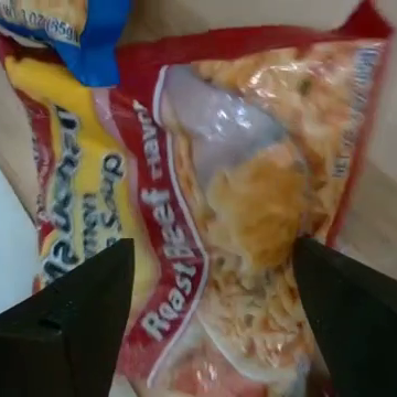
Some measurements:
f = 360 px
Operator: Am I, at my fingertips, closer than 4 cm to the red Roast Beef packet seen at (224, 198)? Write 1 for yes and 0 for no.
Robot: 1
